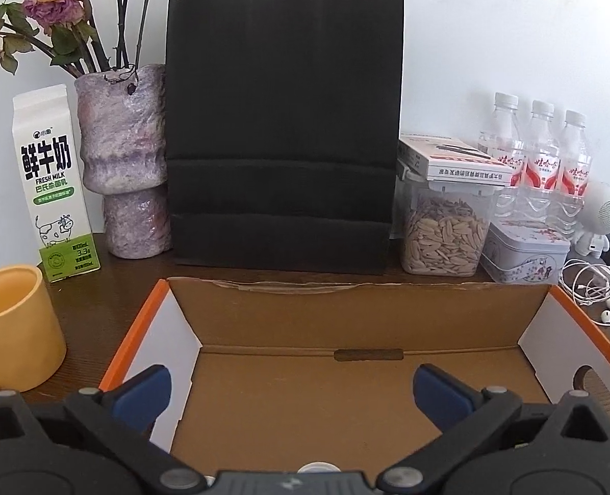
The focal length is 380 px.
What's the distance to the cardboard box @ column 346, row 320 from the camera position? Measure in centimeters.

29.0 cm from the camera.

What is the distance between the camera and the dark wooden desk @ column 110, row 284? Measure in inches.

Close to 15.6 in.

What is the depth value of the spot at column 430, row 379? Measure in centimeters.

11.6 cm from the camera.

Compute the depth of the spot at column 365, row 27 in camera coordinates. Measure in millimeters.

Somewhere near 331 mm.

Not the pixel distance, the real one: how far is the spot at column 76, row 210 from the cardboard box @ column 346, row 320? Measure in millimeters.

Roughly 330 mm in a straight line.

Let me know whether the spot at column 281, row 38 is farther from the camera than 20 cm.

Yes

